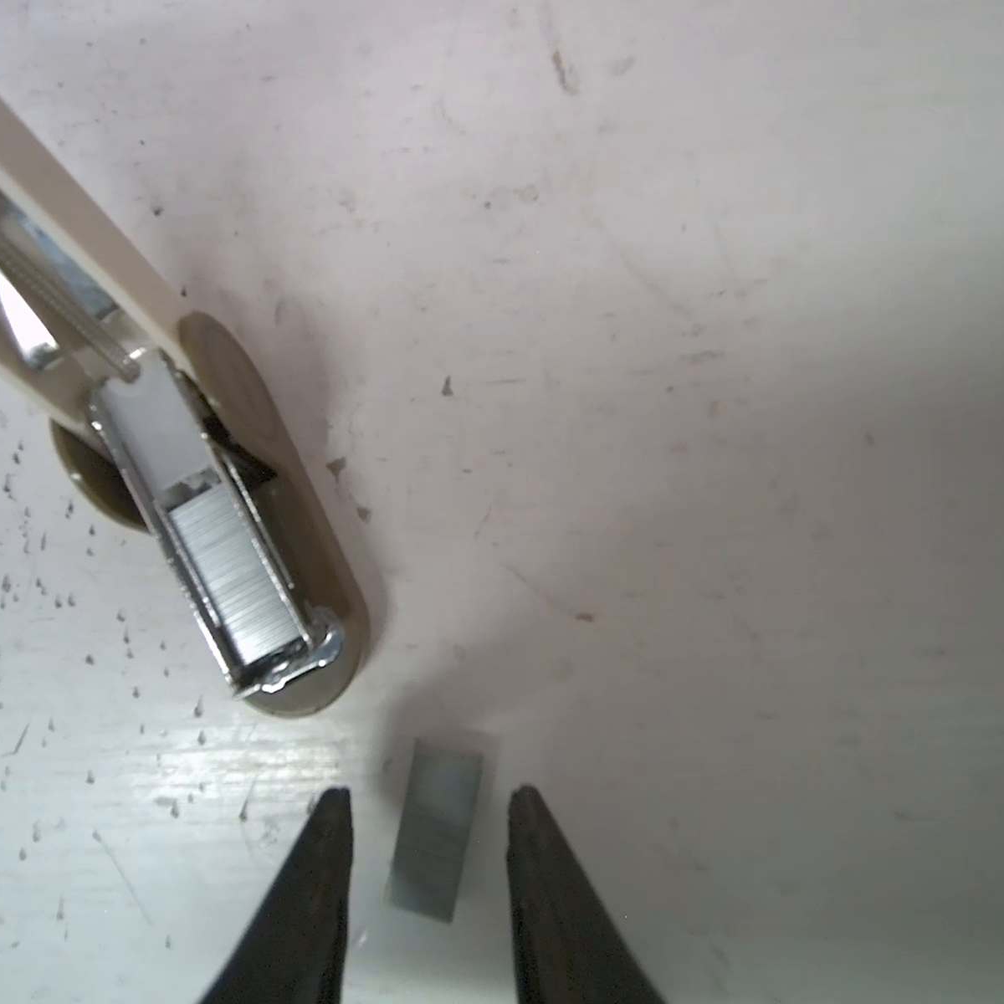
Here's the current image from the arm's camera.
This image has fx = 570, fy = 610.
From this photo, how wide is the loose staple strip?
13 mm

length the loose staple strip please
30 mm

